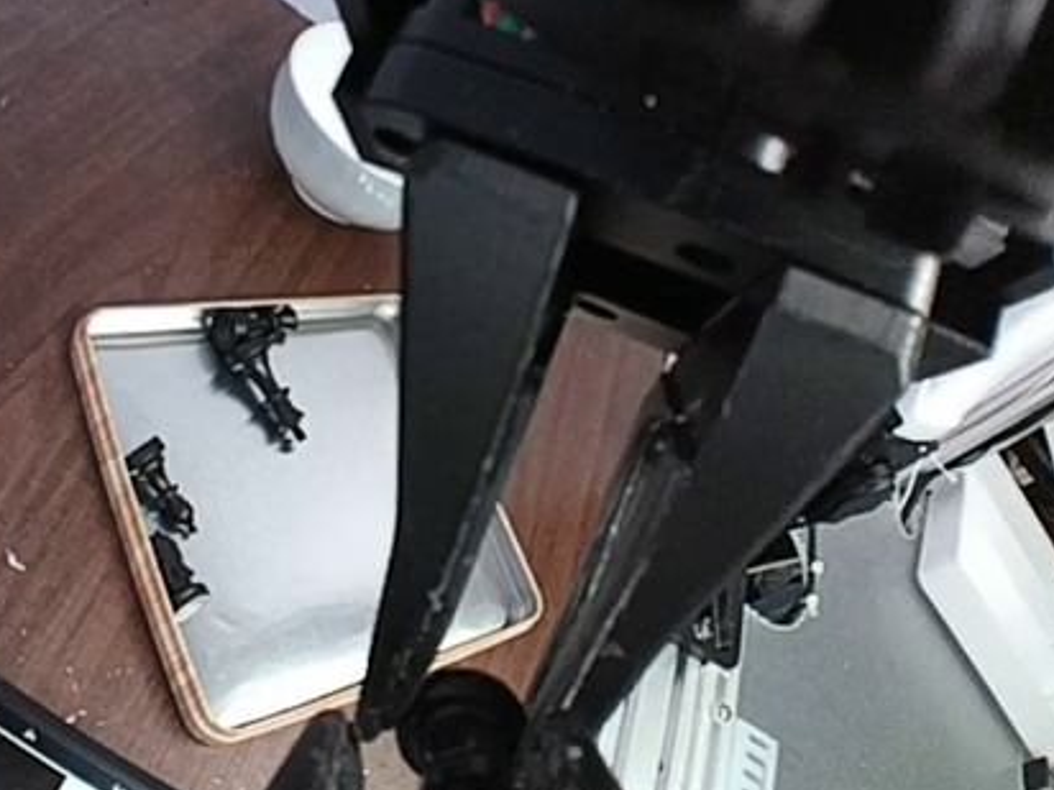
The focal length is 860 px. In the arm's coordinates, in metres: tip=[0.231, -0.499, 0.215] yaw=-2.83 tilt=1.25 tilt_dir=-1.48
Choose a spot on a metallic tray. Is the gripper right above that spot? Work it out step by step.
Metallic tray: pixel (292, 545)
Going straight down, the gripper lands at: (447, 747)
Error right in the picture ≈ 0.058 m (as if seen from straight overhead; perspective puts the point's pixel left of the landing spot)
Error up in the picture ≈ 0.128 m
Picture right, in the arm's axes = (cos(yaw), sin(yaw)) = (cos(-2.83), sin(-2.83)) = (-0.952, -0.307)
Picture up, in the arm's axes = (-sin(yaw), cos(yaw)) = (0.307, -0.952)
Move = error right × picture right + error up × picture up = 0.058 × (-0.952, -0.307) + 0.128 × (0.307, -0.952) = (-0.016, -0.140) m
New position = tip + move = (0.231, -0.499) + (-0.016, -0.140) = (0.215, -0.639) m
Distance to move = √((-0.016)² + (-0.140)²) = 0.141 m
Lined up (within 0.02 m)? 0.141 ≥ 0.02, so no
